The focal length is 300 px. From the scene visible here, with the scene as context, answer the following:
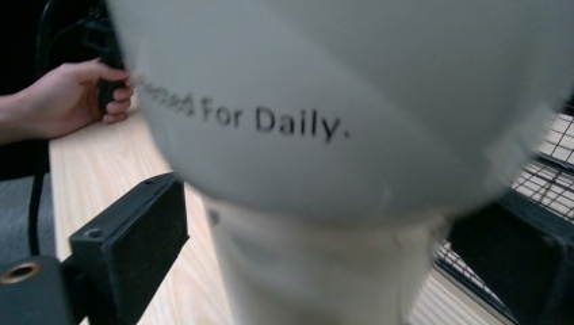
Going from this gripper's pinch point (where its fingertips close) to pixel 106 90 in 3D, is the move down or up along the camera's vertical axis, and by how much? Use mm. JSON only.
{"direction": "up", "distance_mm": 97}

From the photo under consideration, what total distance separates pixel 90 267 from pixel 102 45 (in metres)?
0.349

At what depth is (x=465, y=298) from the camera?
187mm

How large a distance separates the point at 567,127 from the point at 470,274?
310mm

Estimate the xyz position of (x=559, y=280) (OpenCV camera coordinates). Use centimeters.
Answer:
(5.4, 2.4, 5.8)

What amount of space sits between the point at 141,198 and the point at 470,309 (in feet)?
0.663

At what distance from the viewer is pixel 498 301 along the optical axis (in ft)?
0.586

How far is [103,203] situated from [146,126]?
15.3 cm

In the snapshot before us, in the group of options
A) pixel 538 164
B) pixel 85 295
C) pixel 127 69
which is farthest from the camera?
pixel 127 69

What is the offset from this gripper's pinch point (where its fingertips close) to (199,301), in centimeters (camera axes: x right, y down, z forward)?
(-6.4, 8.2, 7.4)

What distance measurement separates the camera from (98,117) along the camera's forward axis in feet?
1.283

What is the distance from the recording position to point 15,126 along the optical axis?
12.82 inches

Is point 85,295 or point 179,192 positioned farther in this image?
point 179,192

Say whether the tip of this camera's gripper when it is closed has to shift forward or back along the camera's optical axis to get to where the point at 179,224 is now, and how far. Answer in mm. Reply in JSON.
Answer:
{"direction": "back", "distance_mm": 26}

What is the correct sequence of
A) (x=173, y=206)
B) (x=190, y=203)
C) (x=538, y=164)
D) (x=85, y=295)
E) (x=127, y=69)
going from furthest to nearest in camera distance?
(x=127, y=69) → (x=538, y=164) → (x=190, y=203) → (x=173, y=206) → (x=85, y=295)

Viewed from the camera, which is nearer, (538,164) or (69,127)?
(538,164)

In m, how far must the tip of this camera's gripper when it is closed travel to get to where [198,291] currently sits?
0.130

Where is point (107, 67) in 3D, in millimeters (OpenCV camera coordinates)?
(-211, -113, 345)

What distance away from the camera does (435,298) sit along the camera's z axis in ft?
0.614

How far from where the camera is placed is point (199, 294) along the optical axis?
0.623ft

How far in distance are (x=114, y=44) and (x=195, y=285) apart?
287mm

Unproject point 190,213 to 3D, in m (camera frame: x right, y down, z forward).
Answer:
(-0.082, 0.044, 0.252)

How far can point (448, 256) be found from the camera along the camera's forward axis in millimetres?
211

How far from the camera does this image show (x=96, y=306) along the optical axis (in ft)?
0.206

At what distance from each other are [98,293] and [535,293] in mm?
93

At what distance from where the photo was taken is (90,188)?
279mm

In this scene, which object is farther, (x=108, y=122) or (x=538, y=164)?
(x=108, y=122)
